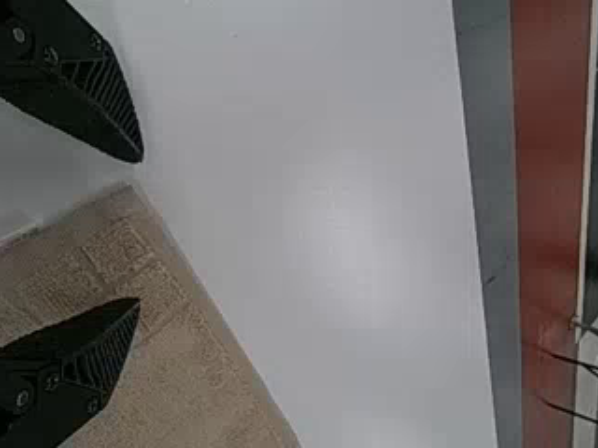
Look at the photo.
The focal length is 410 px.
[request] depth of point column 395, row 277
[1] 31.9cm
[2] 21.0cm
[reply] [1]
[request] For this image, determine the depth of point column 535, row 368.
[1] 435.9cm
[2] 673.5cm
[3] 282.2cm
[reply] [3]
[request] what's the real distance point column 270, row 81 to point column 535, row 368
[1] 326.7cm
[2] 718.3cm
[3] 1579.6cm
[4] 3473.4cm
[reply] [1]
